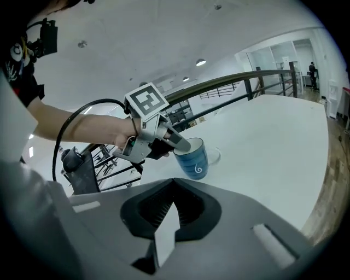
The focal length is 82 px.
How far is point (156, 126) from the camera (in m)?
0.15
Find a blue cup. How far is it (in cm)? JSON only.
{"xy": [194, 161], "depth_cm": 17.7}
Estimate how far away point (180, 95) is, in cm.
57.8
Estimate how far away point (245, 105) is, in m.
0.49
